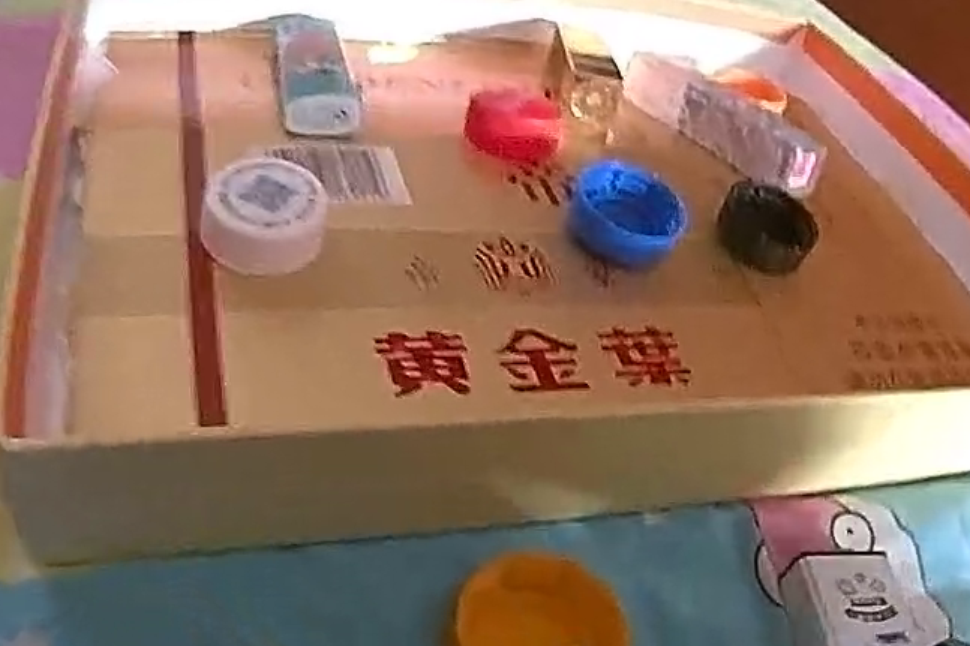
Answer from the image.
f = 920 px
If the picture were reflected across its vertical centre line, is the yellow cap at (528, 610) then to the left or right of the white cap at (261, 212)? -> left
After rotating the picture a whole turn, is the white cap at (261, 212) on the right or left of the red cap at (511, 123)? -> left
After turning the picture upside down, would the red cap at (511, 123) end up nearer the bottom edge than the yellow cap at (528, 610)? -> yes
